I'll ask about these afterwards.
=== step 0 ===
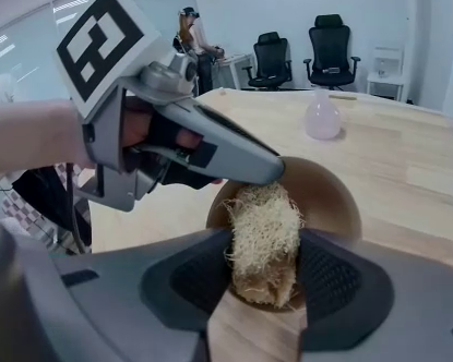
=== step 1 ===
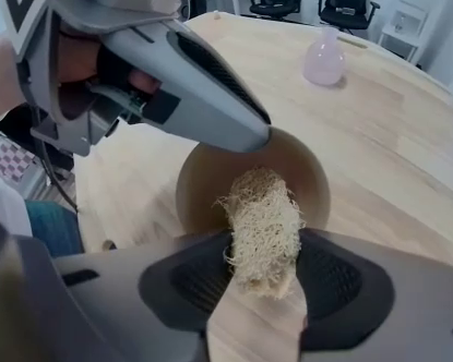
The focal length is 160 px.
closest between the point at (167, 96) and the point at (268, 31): The point at (167, 96)
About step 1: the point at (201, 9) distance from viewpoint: 154.4 cm
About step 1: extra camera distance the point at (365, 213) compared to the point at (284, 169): 2.6 cm
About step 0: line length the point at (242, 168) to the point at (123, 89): 8.7 cm
